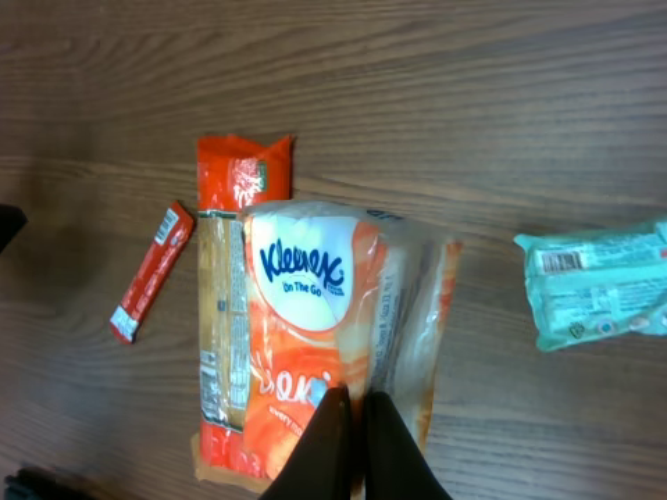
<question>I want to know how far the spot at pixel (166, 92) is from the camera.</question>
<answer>43.1 centimeters.</answer>
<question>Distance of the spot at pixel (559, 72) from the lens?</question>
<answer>29.5 centimeters or so.</answer>
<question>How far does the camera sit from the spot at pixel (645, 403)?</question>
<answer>That's 28.8 centimeters.</answer>
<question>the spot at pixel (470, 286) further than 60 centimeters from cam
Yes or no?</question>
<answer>no</answer>
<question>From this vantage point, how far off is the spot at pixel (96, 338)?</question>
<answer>About 49.3 centimeters.</answer>
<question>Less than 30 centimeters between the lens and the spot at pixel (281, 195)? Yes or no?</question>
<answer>no</answer>
